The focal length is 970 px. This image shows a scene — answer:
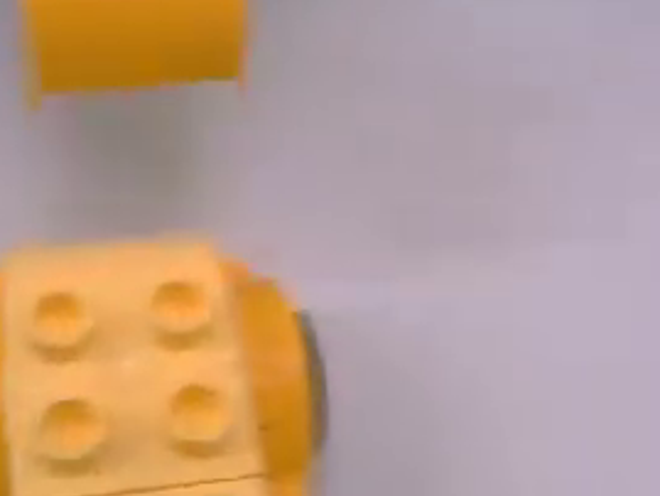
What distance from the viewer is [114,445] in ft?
0.394

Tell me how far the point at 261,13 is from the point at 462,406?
10.7cm

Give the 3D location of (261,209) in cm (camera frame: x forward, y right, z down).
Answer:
(19.5, -1.4, -0.8)

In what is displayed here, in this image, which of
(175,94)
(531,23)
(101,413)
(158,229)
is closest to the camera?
(101,413)

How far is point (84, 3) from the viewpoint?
131mm

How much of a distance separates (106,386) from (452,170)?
10.8 cm

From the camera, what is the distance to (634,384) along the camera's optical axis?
0.611 ft

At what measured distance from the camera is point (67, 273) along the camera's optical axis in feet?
0.441

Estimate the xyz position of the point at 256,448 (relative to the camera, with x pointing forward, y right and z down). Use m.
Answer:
(0.124, -0.010, 0.026)

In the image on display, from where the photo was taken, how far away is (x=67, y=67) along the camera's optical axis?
13.5cm

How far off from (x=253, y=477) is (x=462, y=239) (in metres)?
0.091

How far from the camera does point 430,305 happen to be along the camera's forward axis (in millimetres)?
188

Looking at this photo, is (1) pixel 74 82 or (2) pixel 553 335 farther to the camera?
(2) pixel 553 335

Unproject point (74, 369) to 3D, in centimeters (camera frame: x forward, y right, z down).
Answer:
(12.5, -3.4, 1.6)

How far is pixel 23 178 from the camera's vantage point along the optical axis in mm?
188

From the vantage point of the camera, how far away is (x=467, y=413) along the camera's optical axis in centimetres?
17.5

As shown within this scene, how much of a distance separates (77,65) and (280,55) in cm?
9.2

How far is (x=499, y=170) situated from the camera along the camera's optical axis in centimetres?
21.3

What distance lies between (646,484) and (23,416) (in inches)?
4.38

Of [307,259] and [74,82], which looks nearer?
[74,82]

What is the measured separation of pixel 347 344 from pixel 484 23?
3.97 inches

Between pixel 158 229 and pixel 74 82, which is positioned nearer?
pixel 74 82

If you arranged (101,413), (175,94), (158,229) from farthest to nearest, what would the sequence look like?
1. (175,94)
2. (158,229)
3. (101,413)
